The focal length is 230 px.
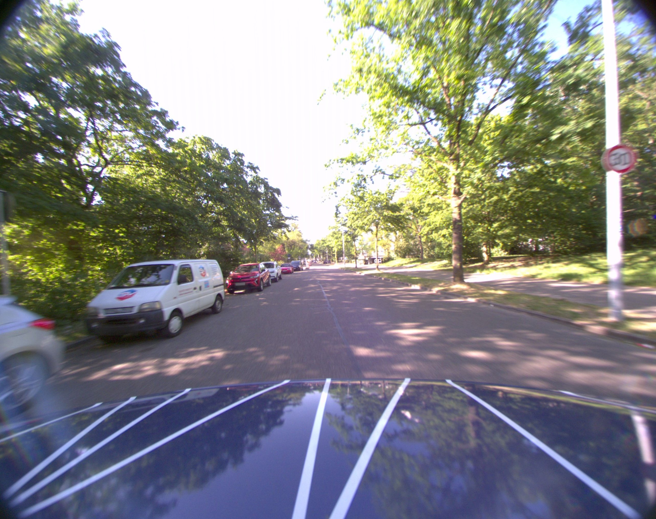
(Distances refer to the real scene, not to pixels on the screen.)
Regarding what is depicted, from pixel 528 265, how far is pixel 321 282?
14116mm

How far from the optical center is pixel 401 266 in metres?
31.9

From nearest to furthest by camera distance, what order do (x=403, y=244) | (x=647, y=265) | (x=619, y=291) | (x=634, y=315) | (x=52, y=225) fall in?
(x=634, y=315)
(x=52, y=225)
(x=619, y=291)
(x=647, y=265)
(x=403, y=244)

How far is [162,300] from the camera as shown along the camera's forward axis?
4972mm

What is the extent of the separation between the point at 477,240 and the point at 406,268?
1269 cm

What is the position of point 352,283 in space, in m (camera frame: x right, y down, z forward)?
(1.65, 1.66, 15.76)

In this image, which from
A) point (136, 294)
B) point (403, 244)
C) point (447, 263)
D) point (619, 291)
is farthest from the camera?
point (403, 244)

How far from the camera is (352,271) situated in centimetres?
2876

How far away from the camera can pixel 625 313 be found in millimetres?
5826

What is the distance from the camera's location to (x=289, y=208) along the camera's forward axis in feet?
94.7

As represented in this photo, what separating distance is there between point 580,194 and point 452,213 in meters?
13.4

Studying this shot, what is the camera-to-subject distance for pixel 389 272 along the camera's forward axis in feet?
78.2

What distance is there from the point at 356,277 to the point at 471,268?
31.1 feet

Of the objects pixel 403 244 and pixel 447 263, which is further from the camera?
pixel 403 244

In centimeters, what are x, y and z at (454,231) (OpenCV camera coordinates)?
(552, -122, 1021)

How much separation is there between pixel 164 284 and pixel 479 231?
17154 millimetres

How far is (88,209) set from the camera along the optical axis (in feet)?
31.4

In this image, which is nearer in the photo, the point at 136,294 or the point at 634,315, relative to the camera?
the point at 136,294

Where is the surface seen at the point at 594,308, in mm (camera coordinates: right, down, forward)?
(7439, 1370, 6488)

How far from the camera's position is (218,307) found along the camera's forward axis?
7628mm

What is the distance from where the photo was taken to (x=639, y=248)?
14084mm

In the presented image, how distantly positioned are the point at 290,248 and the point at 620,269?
189 feet

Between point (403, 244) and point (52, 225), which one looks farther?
point (403, 244)
